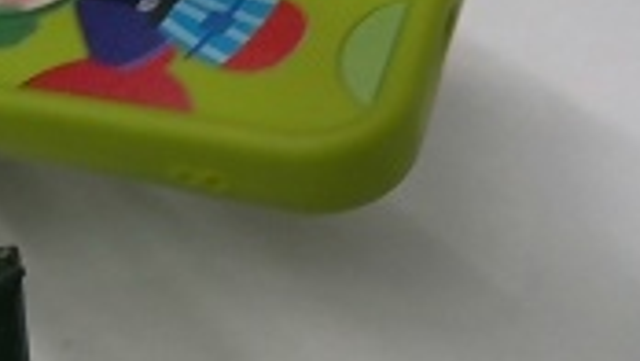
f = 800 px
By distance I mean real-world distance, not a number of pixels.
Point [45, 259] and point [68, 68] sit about 3.4in from each other.
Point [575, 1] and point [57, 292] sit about 6.3in from each other.
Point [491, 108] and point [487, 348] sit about 2.7in from each other.
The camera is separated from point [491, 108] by 8.2in.
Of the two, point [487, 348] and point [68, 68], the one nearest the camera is point [68, 68].
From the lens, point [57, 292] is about 7.5in away.
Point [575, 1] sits 9.0in from the camera.
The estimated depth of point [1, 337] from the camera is 3.0in.
